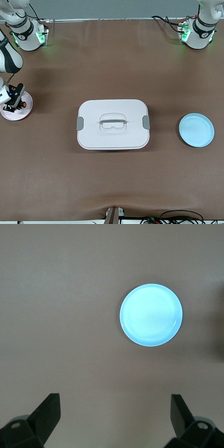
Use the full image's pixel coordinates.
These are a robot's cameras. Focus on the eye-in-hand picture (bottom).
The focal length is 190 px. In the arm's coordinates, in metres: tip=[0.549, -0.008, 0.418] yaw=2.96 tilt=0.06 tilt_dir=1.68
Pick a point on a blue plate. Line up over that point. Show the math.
Blue plate: at (151, 314)
Going straight down, the gripper lands at: (121, 333)
Gap right in the picture ≈ 0.091 m
Gap up in the picture ≈ 0.055 m
Picture right, in the arm's axes = (cos(yaw), sin(yaw)) = (cos(2.96), sin(2.96)) = (-0.984, 0.181)
Picture up, in the arm's axes = (-sin(yaw), cos(yaw)) = (-0.181, -0.984)
Move = gap right × picture right + gap up × picture up = 0.091 × (-0.984, 0.181) + 0.055 × (-0.181, -0.984) = (-0.099, -0.038) m
Goal = tip + move = (0.549, -0.008) + (-0.099, -0.038) = (0.450, -0.046) m
Length of the move = √((-0.099)² + (-0.038)²) = 0.106 m
Lined up to begin with (within 0.02 m)? 0.106 ≥ 0.02, so no
